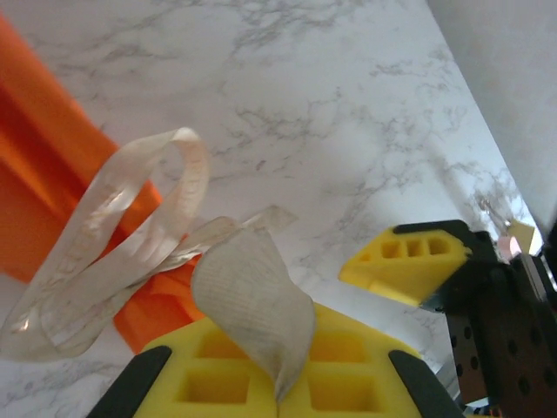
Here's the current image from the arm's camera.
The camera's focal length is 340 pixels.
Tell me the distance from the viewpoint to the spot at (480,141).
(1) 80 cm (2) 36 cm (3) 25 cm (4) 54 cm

4

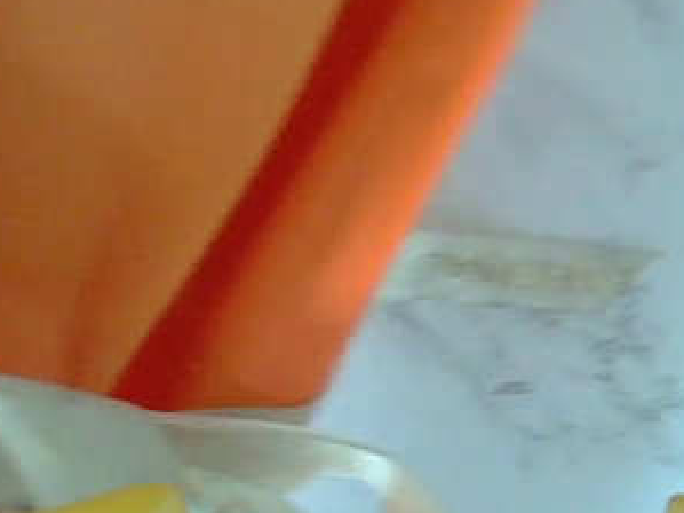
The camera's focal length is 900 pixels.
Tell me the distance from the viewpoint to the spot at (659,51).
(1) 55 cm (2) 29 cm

2

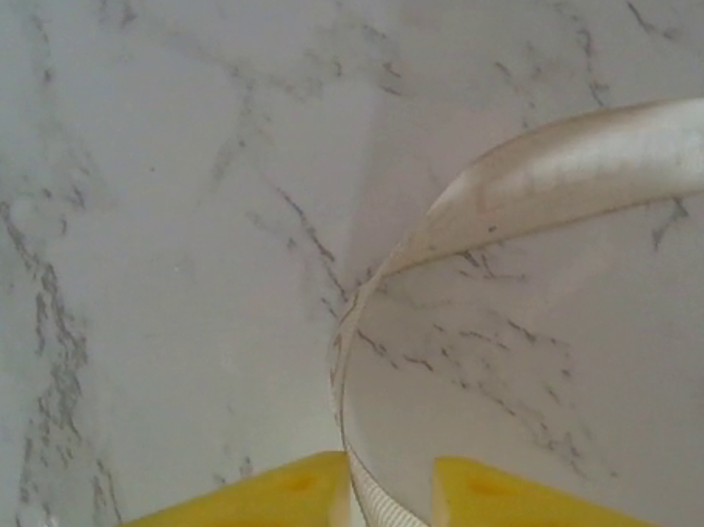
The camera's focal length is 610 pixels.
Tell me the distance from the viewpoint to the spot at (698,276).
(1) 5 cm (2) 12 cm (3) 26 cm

2

